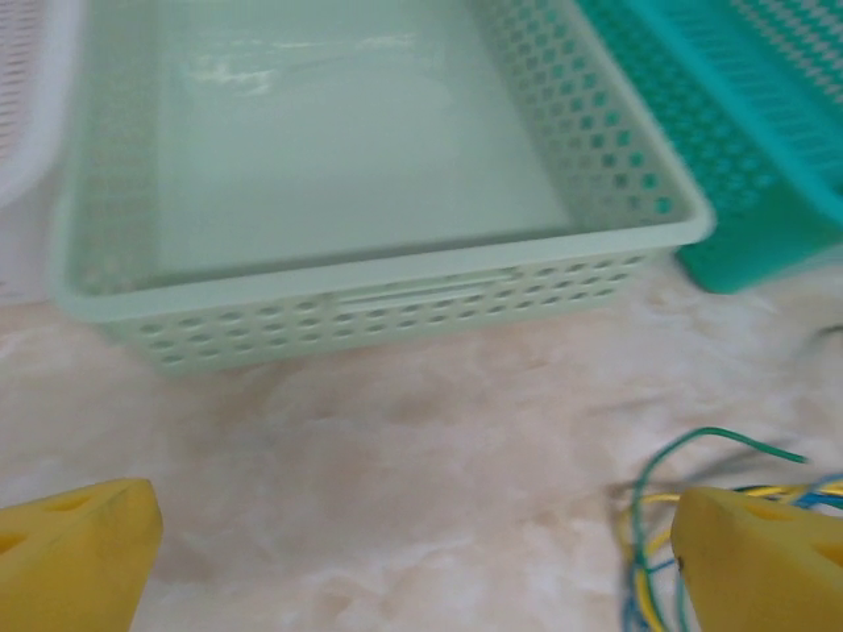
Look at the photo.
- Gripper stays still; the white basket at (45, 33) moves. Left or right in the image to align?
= right
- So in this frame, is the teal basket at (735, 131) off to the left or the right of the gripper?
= right
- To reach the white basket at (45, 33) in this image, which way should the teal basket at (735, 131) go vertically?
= up
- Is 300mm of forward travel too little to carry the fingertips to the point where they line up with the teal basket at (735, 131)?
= no
